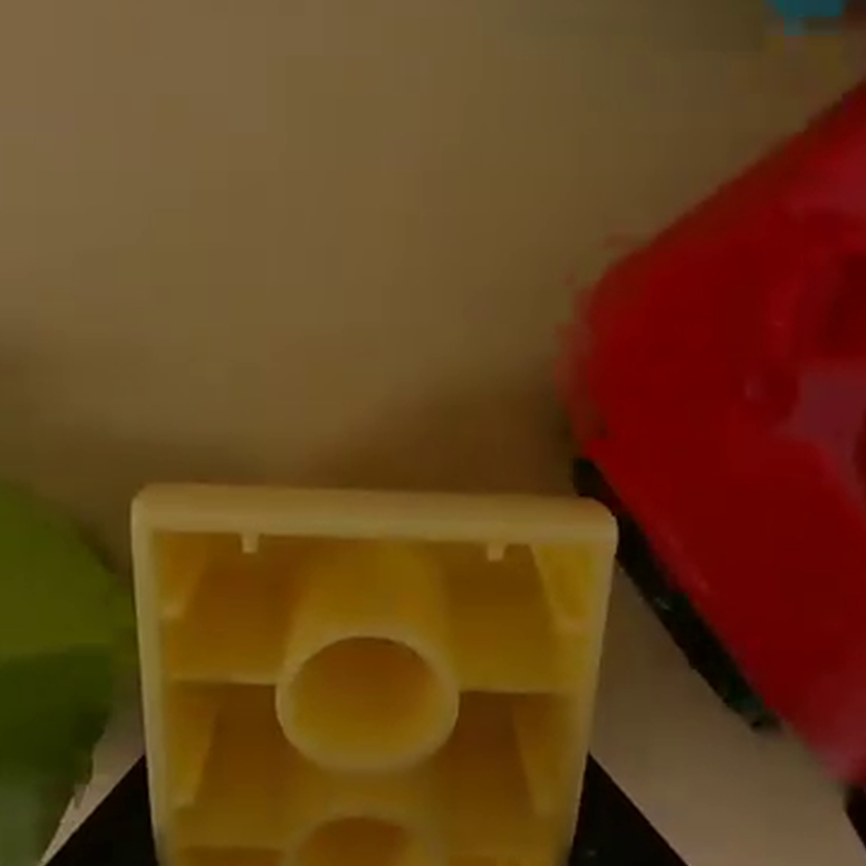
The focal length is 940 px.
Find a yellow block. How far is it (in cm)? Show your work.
Pixel: (361, 778)
Opposite edges: (147, 749), (586, 749)
Size in pixels = 586 - 147 = 439 px
True size ≈ 3.2 cm
Distance from the camera = focal length × true size / size in pixels = 940 × 3.2 / 439 = 6.9 cm
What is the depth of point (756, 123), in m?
0.075
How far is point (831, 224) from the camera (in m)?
0.060
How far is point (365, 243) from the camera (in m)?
0.080
